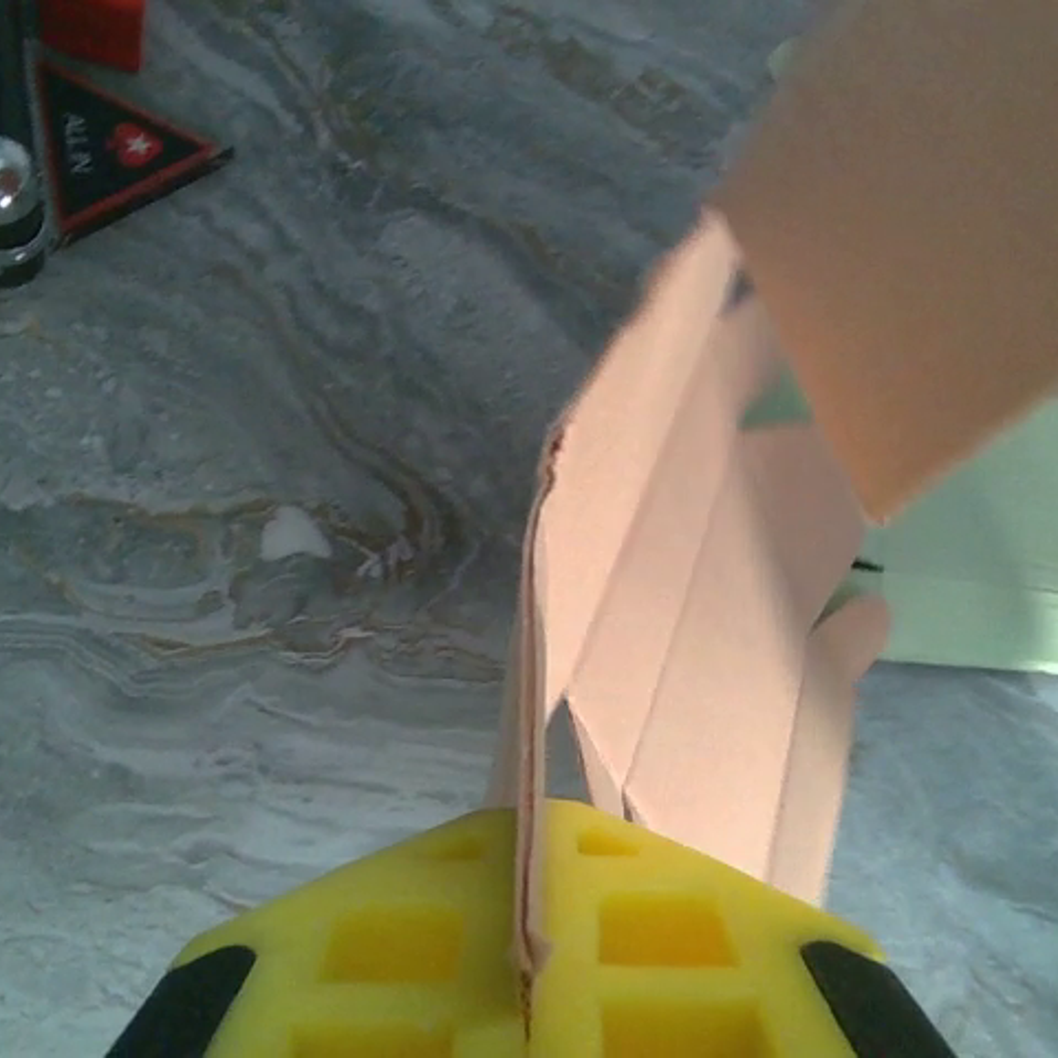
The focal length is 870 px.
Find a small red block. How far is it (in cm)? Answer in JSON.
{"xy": [98, 34], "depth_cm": 27.1}
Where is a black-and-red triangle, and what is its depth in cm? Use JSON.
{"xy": [117, 155], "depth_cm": 27.3}
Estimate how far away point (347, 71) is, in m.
0.323
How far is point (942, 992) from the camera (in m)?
0.347
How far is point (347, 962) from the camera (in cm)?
6.9
